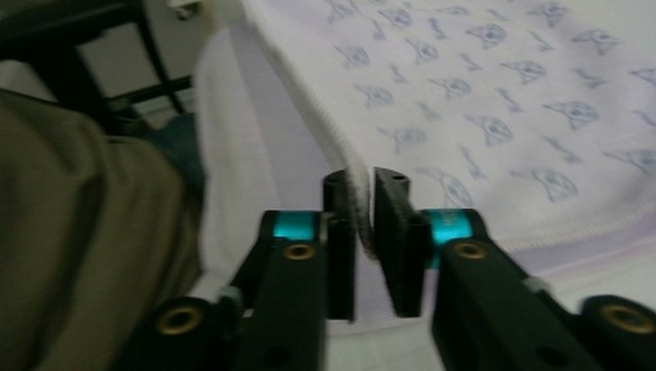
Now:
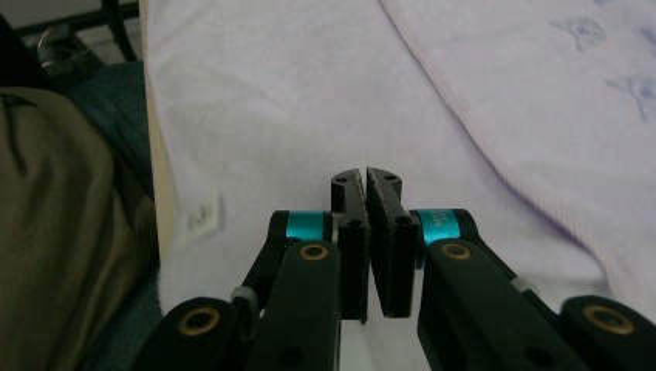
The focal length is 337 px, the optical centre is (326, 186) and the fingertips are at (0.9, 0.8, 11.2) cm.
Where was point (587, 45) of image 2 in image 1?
[531, 80]
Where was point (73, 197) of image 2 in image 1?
[156, 206]
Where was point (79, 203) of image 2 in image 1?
[160, 211]
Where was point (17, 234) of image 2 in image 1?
[118, 228]
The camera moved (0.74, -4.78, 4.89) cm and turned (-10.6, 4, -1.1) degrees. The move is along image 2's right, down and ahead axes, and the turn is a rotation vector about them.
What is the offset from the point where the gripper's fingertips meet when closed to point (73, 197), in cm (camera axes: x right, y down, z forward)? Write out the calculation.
In image 1: (156, 206)
Lens distortion: small
Without the rotation = (156, 206) rotated by (10.6, -4, 1.1) degrees = (124, 139)
Shift in y = 139 - 197 = -58 px
Pixels from centre = 139 - 186 = -47 px
Depth = (focal length · move down - pixels from centre · move ahead) / shift = (337 · (-4.78) - (-47) · 4.89) / (-58) = (-1610.86 - (-229.83)) / (-58) = -1381.03 / (-58) = 23.8 cm
Right of the camera ≈ -18.1 cm
Down from the camera ≈ 0.8 cm
Offset = (right, down, depth) - fingertips = (-18.1, 0.8, 23.8) - (0.9, 0.8, 11.2) = (-19.0, 0.0, 12.6) cm
Is that point where the fingertips would close? no
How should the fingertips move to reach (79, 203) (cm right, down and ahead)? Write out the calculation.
In image 1: (160, 211)
Lens distortion: small
Without the rotation = (160, 211) rotated by (10.6, -4, 1.1) degrees = (129, 145)
Shift in y = 145 - 203 = -58 px
Pixels from centre = 145 - 186 = -41 px
Depth = (focal length · move down - pixels from centre · move ahead) / shift = (337 · (-4.78) - (-41) · 4.89) / (-58) = (-1610.86 - (-200.49)) / (-58) = -1410.37 / (-58) = 24.3 cm
Right of the camera ≈ -18.0 cm
Down from the camera ≈ 1.2 cm
Offset = (right, down, depth) - fingertips = (-18.0, 1.2, 24.3) - (0.9, 0.8, 11.2) = (-18.9, 0.4, 13.1) cm
Is that point where the fingertips would close? no
